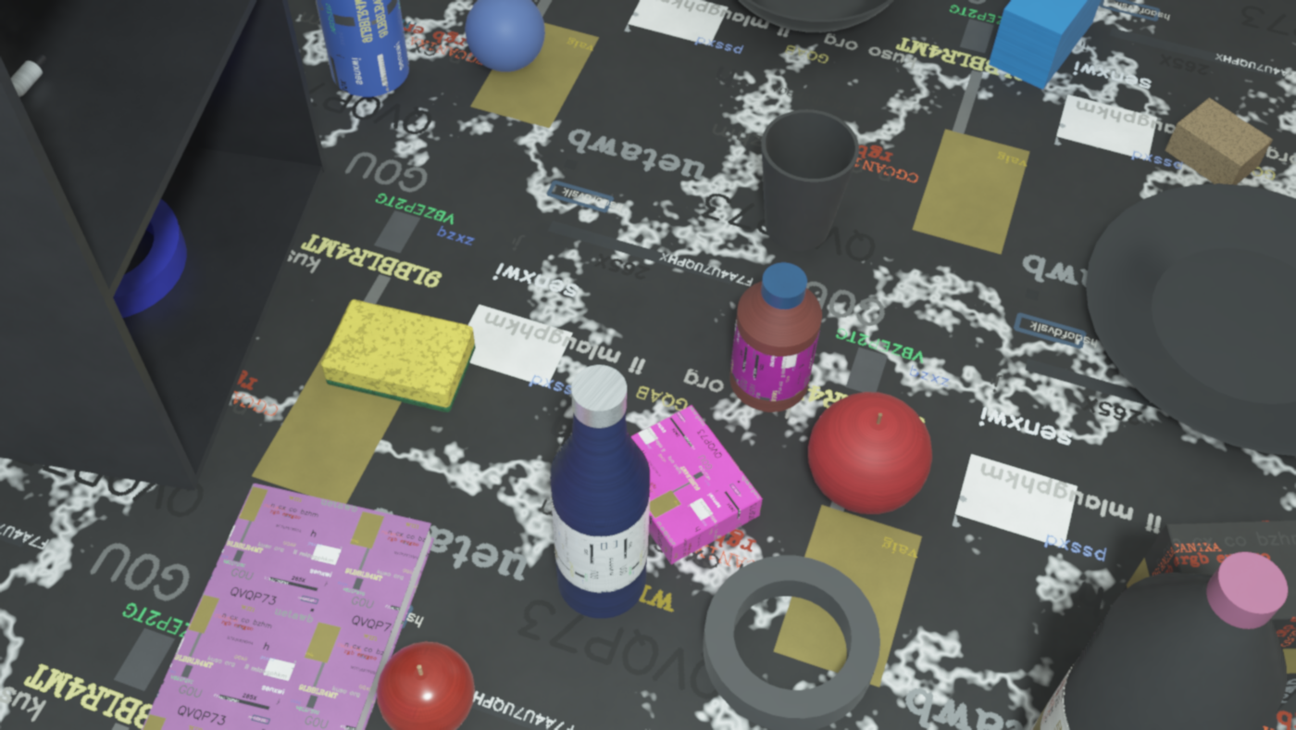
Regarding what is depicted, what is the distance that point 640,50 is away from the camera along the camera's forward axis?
1272 millimetres

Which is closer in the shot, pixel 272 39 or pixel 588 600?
pixel 588 600

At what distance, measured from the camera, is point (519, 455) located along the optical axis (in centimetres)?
103.8

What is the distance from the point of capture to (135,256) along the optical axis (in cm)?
112.3

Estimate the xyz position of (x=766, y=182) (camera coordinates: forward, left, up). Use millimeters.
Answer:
(1104, -89, 137)

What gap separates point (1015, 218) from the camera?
1172 mm

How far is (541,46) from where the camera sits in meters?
1.231

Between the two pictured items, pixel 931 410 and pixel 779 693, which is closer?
pixel 779 693

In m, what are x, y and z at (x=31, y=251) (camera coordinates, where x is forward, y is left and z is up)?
(0.808, 0.341, 0.063)

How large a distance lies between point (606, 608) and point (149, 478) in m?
0.334

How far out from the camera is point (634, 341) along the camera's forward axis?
1096mm

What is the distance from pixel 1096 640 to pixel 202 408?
638 mm

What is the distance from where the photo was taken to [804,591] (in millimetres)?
970

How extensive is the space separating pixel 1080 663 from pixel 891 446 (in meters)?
0.238

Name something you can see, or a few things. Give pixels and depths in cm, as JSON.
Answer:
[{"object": "bottle", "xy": [775, 340], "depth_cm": 99.4}, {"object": "cup", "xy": [806, 156], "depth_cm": 113.7}]

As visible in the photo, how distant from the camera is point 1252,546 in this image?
0.816 metres

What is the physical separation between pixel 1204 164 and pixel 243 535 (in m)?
0.805

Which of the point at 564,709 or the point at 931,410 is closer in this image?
the point at 564,709
